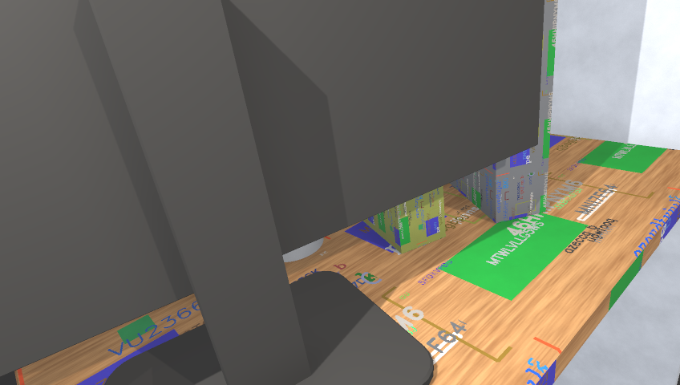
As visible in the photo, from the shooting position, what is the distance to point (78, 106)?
214 millimetres

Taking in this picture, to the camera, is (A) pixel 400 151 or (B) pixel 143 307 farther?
(A) pixel 400 151

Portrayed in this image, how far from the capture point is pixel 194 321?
40.6 centimetres

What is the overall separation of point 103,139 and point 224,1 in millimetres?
99

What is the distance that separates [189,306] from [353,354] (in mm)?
189

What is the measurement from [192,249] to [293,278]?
0.710 ft

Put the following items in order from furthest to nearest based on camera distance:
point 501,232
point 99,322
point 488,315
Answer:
1. point 501,232
2. point 488,315
3. point 99,322

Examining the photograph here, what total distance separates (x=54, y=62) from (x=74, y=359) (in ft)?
0.962

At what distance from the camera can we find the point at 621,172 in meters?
0.548

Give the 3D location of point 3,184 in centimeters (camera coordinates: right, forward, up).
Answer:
(-16.3, 20.8, 0.4)

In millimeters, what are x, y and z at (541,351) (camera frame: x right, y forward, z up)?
(148, 315, -117)

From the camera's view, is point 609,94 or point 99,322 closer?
point 99,322

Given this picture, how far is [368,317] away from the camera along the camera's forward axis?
0.361 m

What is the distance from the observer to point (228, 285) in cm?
25.7

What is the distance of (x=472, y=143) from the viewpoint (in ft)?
1.209

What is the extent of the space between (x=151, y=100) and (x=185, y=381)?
0.737 feet

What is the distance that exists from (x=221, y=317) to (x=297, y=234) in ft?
0.247

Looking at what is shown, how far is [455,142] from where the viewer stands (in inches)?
14.05

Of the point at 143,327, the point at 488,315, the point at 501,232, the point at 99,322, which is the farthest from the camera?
the point at 501,232

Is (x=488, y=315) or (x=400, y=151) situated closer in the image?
(x=400, y=151)

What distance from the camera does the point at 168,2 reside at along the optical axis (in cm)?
19.8

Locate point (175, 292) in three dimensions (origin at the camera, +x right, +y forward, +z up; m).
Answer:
(-0.103, 0.269, -0.063)

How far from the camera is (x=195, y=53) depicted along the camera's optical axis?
0.689 feet
